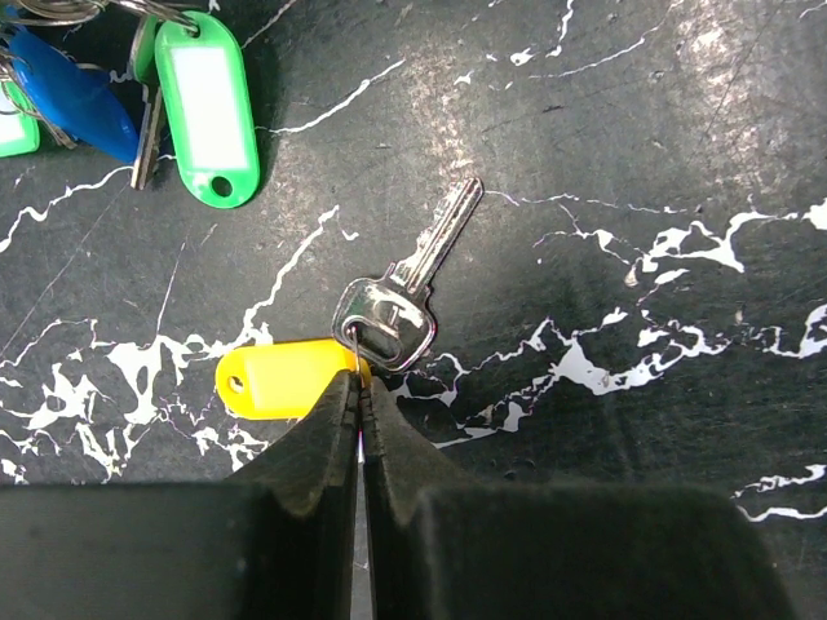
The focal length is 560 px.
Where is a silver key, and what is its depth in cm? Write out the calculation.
Position in the image: (384, 322)
Opposite edges: (363, 356), (473, 178)
Apparent size = √((473 - 363)² + (356 - 178)²) = 209 px
Real size ≈ 5.3 cm
Distance from the camera = focal length · real size / apparent size = 560 · 5.3 / 209 = 14.2 cm
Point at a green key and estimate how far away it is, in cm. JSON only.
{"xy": [198, 58], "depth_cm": 13.5}
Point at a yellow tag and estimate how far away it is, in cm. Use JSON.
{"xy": [274, 377], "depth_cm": 15.4}
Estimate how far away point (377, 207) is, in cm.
14.2
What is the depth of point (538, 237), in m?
0.13
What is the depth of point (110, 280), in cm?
17.8
